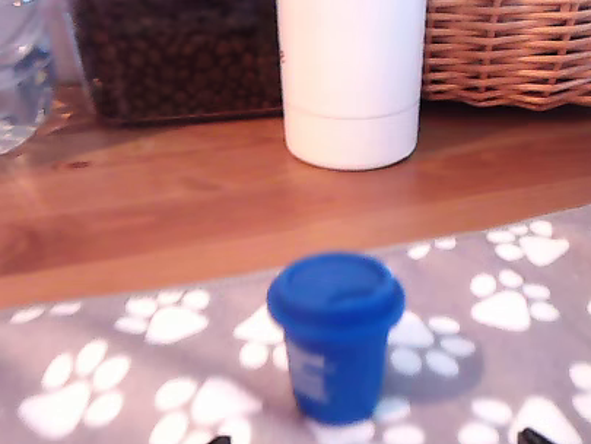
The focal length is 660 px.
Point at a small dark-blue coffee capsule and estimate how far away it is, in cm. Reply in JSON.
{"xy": [334, 333], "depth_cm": 15.6}
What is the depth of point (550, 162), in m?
0.333
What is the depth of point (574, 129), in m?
0.370
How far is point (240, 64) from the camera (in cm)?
37.2
